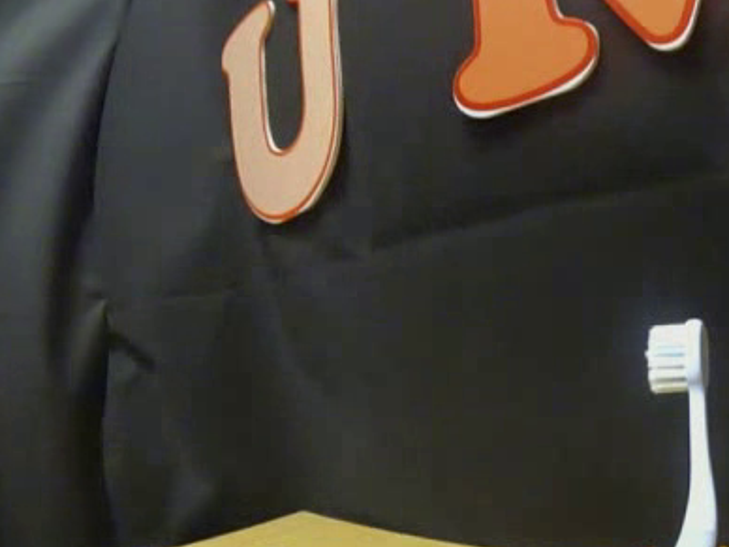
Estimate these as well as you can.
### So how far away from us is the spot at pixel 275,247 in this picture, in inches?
Looks like 26.4 inches.

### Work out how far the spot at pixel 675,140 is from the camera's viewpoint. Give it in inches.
Its depth is about 11.9 inches.

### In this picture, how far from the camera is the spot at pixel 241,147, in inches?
That's 28.8 inches.

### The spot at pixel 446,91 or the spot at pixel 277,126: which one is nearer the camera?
The spot at pixel 446,91 is the nearer one.

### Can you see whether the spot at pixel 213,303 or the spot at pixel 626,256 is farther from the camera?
It would be the spot at pixel 213,303.

